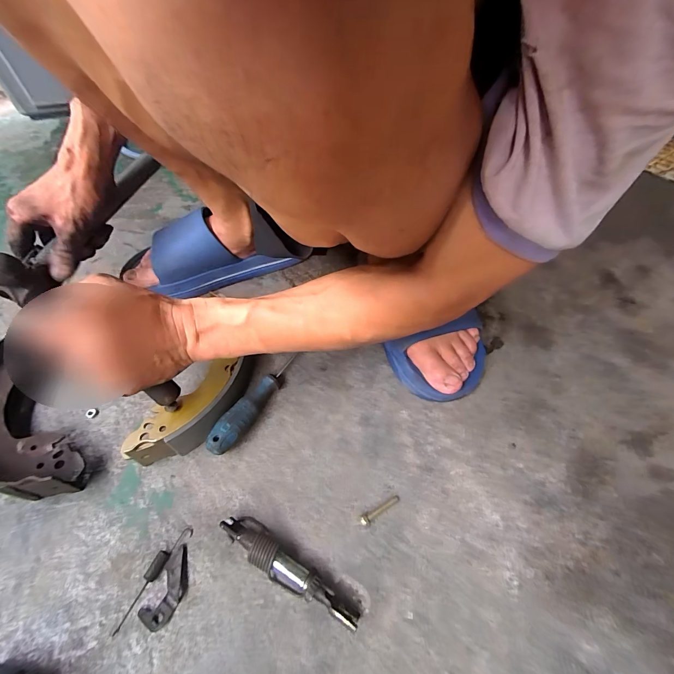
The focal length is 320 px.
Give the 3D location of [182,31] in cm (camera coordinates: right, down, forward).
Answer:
(-3.3, -6.6, 6.8)

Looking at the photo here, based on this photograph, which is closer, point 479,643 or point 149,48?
point 149,48

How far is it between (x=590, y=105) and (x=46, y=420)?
507 millimetres

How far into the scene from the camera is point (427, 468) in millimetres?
319

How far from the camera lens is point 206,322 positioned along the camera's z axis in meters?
0.279

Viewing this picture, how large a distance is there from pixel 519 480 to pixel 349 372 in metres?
0.206

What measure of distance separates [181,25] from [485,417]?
15.08 inches

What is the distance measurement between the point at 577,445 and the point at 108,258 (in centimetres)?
68.5

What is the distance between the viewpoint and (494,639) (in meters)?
0.240

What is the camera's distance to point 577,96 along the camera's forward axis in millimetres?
138

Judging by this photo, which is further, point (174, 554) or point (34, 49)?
point (174, 554)

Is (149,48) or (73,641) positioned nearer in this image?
(149,48)

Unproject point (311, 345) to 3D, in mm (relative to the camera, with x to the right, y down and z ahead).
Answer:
(-23, 8, 285)

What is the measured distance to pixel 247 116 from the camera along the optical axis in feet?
0.266

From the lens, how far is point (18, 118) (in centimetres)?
83.5

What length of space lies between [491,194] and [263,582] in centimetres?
32.3

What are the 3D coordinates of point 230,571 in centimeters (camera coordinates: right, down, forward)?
(-8.8, 19.5, 26.3)

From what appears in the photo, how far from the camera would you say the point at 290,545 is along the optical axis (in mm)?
276

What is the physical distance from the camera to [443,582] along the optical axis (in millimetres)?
260

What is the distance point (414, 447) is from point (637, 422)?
0.259 metres

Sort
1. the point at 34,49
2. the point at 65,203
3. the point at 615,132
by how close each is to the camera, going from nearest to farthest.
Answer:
the point at 615,132, the point at 34,49, the point at 65,203

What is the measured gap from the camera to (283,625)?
24.3 cm

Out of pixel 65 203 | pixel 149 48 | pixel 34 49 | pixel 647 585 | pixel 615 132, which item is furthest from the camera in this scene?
pixel 65 203
